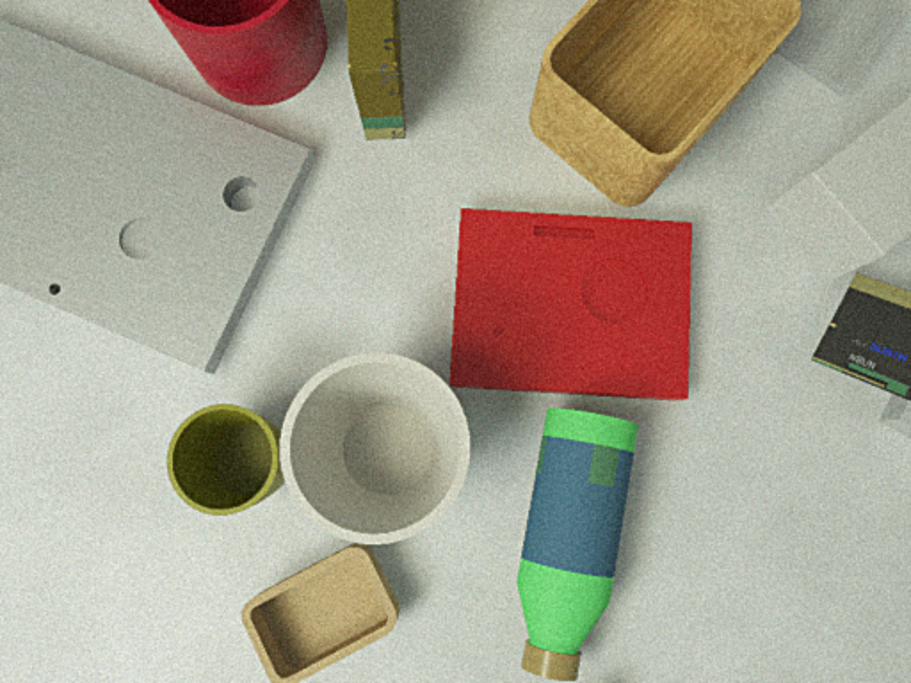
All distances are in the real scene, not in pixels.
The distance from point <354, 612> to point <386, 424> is 104 millimeters.
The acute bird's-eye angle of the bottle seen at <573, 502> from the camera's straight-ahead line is 8°.
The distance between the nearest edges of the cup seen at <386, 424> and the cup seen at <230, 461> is 9 millimeters.
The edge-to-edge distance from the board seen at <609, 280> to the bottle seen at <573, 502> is 11 millimeters.
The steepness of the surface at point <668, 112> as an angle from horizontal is 0°.
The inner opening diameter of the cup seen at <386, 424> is 80 millimeters.
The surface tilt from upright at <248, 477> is 90°.
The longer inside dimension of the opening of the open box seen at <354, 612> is 64 millimeters.
